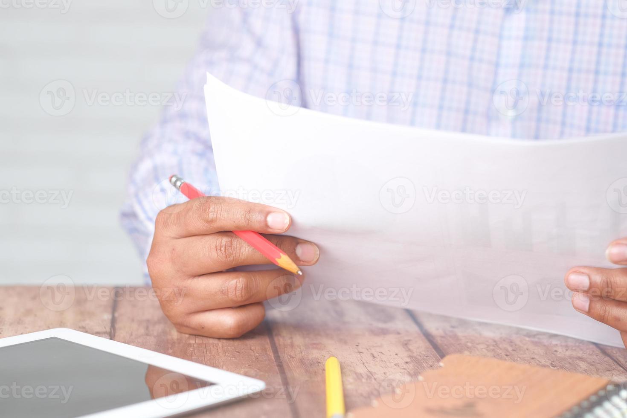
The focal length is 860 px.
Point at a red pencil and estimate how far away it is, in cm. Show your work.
Position in the image: (244, 234)
Edges: (170, 177), (301, 274)
Apparent size = √((301 − 170)² + (274 − 177)²) = 163 px
Physical size ≈ 10.2 cm
Depth = focal length × physical size ÷ apparent size = 860 × 10.2 ÷ 163 = 53.8 cm
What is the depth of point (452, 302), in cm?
57.5
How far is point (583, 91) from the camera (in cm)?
76.2
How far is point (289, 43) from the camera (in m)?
0.813
